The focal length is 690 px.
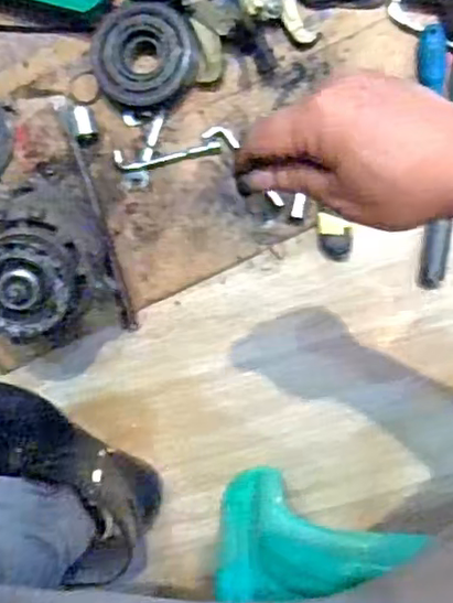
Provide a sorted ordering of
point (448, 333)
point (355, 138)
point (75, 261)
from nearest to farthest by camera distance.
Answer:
point (355, 138), point (75, 261), point (448, 333)

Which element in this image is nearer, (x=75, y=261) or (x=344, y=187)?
(x=344, y=187)

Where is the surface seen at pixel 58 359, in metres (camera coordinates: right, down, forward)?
(-0.193, 0.067, 0.803)

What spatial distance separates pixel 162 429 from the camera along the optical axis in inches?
30.98

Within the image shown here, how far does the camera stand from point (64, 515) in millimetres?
619

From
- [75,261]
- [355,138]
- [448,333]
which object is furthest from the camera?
[448,333]

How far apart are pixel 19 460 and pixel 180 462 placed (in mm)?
176

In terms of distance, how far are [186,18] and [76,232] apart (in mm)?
275

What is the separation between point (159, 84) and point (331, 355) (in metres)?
0.350

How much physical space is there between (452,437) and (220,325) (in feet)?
0.902

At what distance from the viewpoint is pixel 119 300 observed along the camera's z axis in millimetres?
765

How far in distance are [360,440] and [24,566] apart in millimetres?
375

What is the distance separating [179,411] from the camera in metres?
0.786

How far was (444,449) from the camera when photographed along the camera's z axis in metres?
0.739

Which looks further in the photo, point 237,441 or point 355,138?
point 237,441

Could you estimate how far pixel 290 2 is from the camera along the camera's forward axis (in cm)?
72.6

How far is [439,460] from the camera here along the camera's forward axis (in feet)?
2.429

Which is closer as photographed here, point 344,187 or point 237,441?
point 344,187

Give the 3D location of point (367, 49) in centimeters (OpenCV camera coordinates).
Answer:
(15.4, -27.5, 73.2)

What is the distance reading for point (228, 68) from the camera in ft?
2.473

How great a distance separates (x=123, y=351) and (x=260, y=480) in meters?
0.208

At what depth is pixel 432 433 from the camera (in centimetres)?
74.3

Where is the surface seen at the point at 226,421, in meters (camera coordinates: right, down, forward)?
(0.000, 0.134, 0.781)
